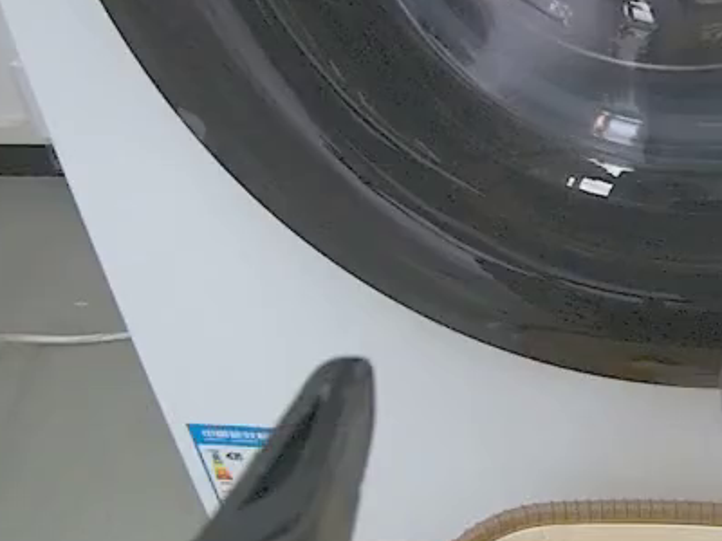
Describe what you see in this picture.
A white front-loading washing machine with a dark round door fills most of the view, with a dark gripper finger in front of it, a blue-topped label near its lower edge, a grey floor to the left and part of a tan-rimmed object at the bottom right.
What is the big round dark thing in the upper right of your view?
It is the door of a front-loading washing machine.
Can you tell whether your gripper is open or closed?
I can't tell for certain, because only one dark finger is clearly visible at the bottom of the picture.
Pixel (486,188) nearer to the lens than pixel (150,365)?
yes
